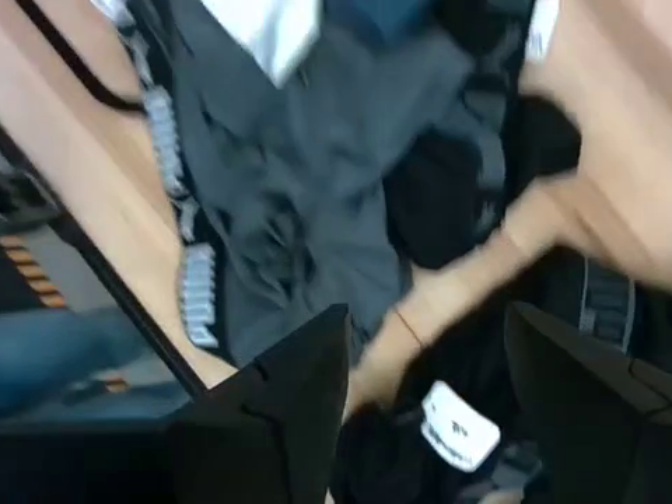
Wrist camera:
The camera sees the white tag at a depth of 25.7cm.
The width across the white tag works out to 4.7cm.
